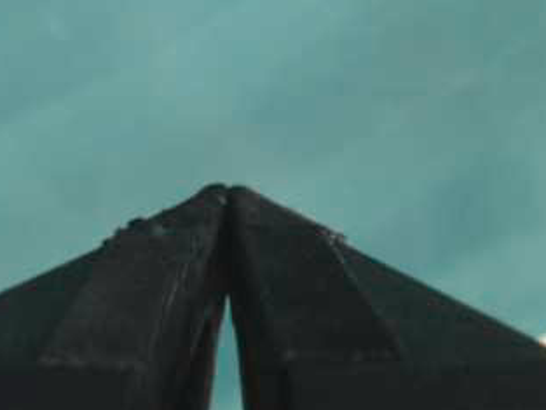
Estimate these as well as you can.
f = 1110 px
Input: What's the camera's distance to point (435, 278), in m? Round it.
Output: 0.51 m
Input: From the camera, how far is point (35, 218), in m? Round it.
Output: 0.46 m
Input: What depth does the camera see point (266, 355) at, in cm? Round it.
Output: 11 cm
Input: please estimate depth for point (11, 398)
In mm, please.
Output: 88 mm
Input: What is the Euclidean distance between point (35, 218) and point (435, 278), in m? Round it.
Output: 0.18 m
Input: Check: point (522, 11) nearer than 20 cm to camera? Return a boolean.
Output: False
